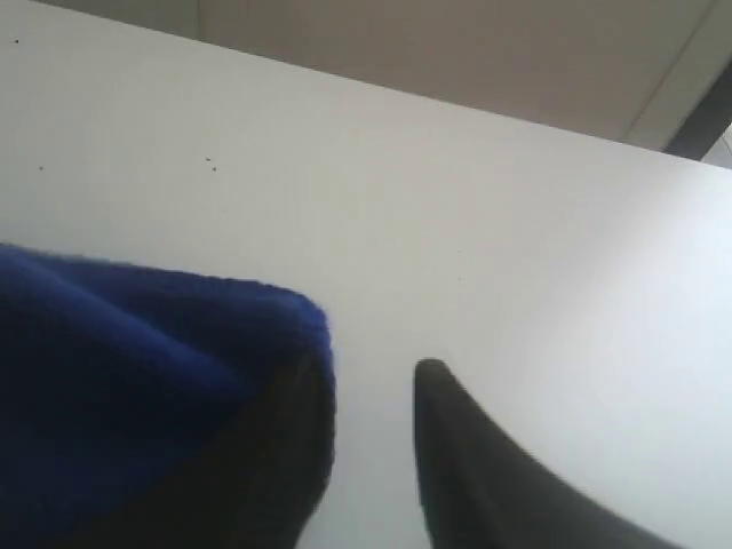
distance the surface at (183, 496) to the surface at (42, 180) (cm)	16.9
point-to-point distance the surface at (670, 294)–the surface at (249, 442) (cm)	19.8
the surface at (498, 304) z-depth (cm)	20.4
